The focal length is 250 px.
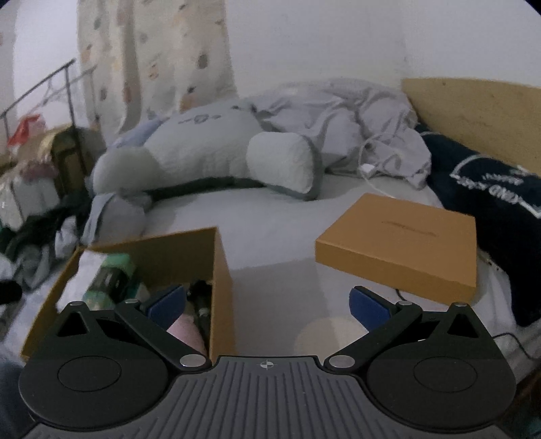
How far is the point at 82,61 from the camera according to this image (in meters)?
1.112

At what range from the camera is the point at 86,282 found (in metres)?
0.304

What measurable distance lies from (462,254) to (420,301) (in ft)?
0.369

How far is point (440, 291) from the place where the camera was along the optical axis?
1.021 ft

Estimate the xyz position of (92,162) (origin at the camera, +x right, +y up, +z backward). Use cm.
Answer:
(-122.5, 43.9, -142.3)

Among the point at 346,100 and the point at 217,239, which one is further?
the point at 346,100

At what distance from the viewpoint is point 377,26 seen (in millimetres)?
1051

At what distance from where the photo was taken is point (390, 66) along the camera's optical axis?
3.813 feet

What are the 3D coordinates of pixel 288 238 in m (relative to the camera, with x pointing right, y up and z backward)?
(0.043, -0.028, -0.541)

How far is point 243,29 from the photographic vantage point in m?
1.125

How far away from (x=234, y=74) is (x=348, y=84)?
64.7 cm

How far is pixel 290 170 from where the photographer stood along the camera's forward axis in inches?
26.46

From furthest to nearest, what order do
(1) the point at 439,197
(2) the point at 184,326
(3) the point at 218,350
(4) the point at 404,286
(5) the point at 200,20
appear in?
1. (5) the point at 200,20
2. (1) the point at 439,197
3. (4) the point at 404,286
4. (2) the point at 184,326
5. (3) the point at 218,350

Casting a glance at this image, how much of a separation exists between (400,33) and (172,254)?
1682 millimetres

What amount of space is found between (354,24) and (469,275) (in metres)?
1.480

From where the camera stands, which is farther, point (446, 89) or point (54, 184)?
point (54, 184)

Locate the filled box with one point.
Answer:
(221, 270)

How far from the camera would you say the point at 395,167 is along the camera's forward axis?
2.589 feet
